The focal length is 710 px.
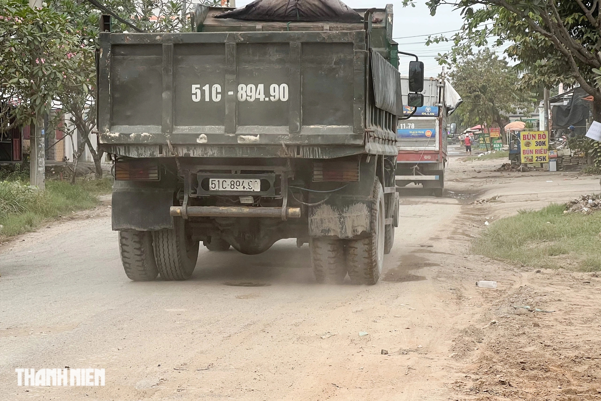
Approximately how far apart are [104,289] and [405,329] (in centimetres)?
311

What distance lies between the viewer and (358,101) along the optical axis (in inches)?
241

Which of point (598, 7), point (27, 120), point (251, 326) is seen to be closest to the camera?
point (251, 326)

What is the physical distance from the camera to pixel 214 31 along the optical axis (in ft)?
26.5

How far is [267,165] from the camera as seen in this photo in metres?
6.57

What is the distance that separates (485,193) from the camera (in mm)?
19594

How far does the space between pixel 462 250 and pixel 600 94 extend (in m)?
3.66

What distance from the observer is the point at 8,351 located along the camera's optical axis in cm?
467

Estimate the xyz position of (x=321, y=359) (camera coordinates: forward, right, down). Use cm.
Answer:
(457, 14, 102)

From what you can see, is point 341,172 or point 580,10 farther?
point 580,10

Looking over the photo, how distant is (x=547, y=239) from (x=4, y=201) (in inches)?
361

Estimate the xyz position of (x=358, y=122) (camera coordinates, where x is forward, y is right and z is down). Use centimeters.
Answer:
(611, 50, -67)

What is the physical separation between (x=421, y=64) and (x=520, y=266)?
2.70 metres

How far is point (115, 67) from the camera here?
631cm

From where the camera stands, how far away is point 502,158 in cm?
4184

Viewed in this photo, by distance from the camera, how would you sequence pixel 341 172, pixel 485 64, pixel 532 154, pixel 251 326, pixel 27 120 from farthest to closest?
pixel 485 64 > pixel 532 154 > pixel 27 120 > pixel 341 172 > pixel 251 326

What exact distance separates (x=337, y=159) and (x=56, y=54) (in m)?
9.17

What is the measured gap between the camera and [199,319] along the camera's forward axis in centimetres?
562

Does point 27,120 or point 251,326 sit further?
point 27,120

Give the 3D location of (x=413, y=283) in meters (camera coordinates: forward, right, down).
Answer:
(7.28, 1.16, 0.86)

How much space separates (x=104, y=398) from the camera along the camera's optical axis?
3.82 metres

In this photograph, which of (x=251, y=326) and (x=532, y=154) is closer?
(x=251, y=326)

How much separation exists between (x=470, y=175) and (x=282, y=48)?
23404mm
